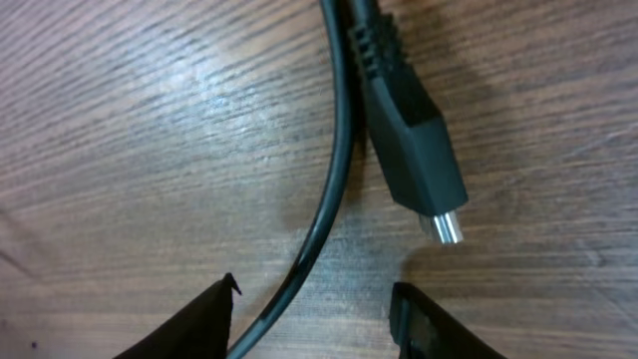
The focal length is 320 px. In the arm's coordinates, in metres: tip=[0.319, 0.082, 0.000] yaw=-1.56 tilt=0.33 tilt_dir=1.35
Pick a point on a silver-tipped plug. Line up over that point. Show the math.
Silver-tipped plug: pixel (442, 228)
Going straight down, the gripper lands at: (328, 271)
Offset right in the picture ≈ 0.031 m
Offset up in the picture ≈ 0.029 m
Picture right, in the arm's axes = (cos(yaw), sin(yaw)) = (cos(-1.56), sin(-1.56)) = (0.011, -1.000)
Picture up, in the arm's axes = (-sin(yaw), cos(yaw)) = (1.000, 0.011)
Move = offset right × picture right + offset up × picture up = 0.031 × (0.011, -1.000) + 0.029 × (1.000, 0.011) = (0.029, -0.031) m
New position = tip + move = (0.319, 0.082) + (0.029, -0.031) = (0.348, 0.051) m
Distance to move = √(0.029² + (-0.031)²) = 0.042 m
Already lined up (within 0.02 m)? 0.042 ≥ 0.02, so no
